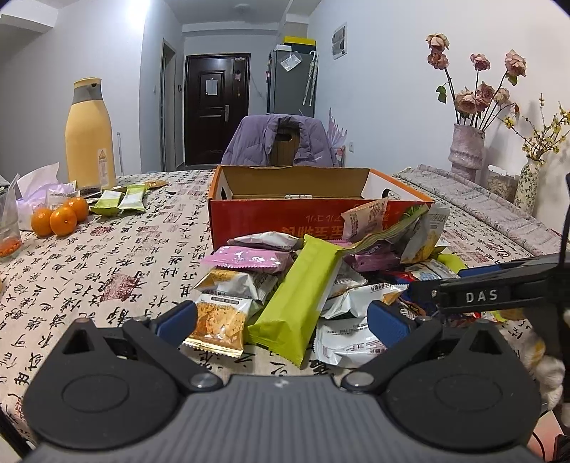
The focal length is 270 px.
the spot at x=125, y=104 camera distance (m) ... 2.171
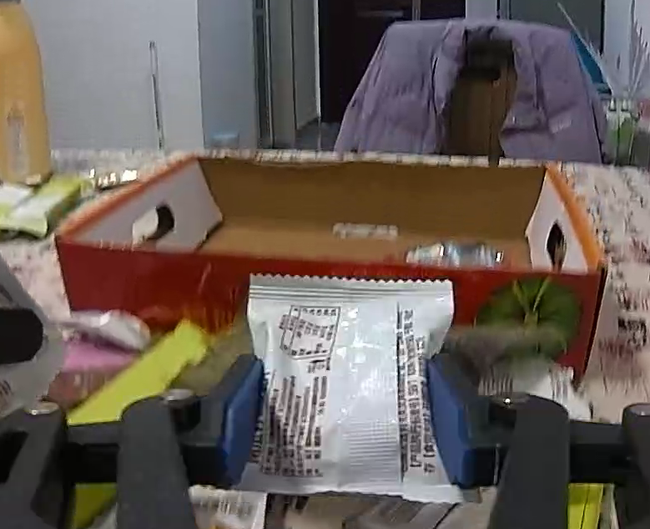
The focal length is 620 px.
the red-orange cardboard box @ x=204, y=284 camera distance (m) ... 0.352
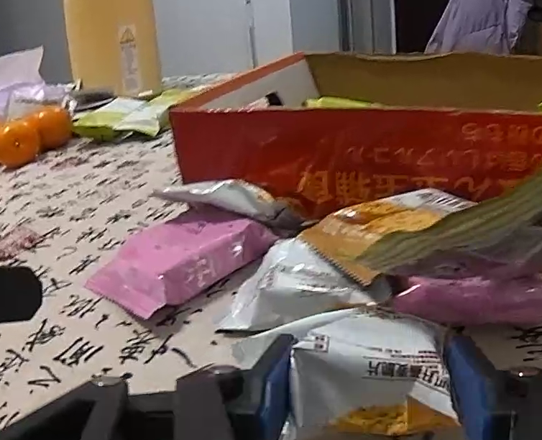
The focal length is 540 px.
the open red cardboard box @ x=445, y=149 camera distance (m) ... 0.262
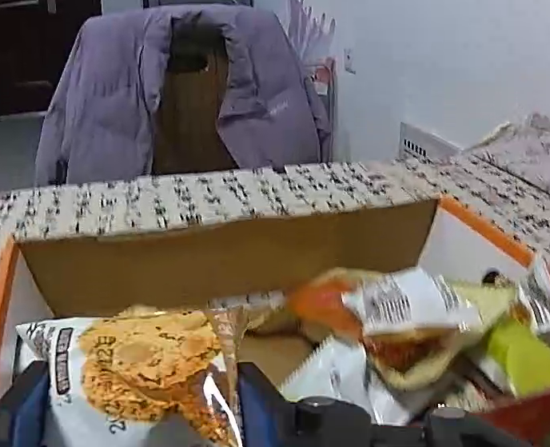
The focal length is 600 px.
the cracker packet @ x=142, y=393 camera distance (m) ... 0.135
